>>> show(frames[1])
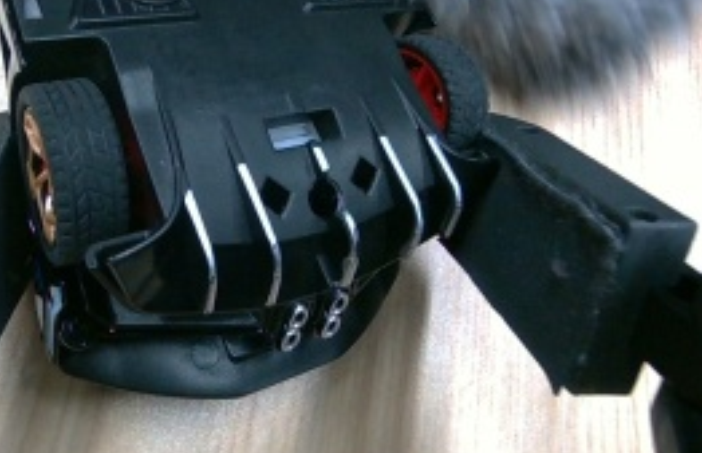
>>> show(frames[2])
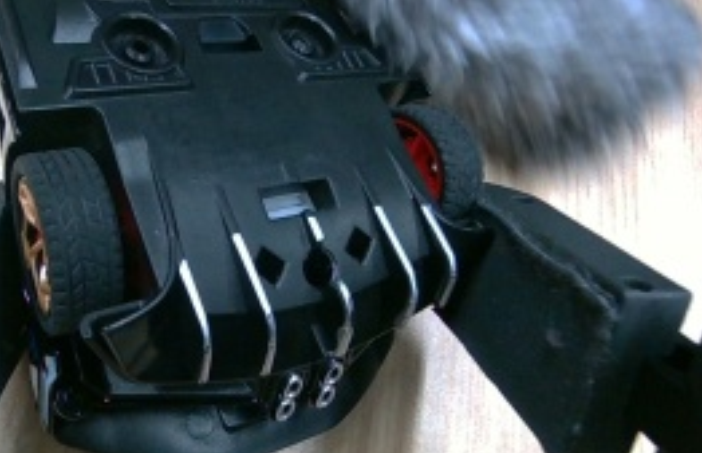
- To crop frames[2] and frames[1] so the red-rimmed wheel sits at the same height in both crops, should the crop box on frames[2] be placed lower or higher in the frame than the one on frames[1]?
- lower
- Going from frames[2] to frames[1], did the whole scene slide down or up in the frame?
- up
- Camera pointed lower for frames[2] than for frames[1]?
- no
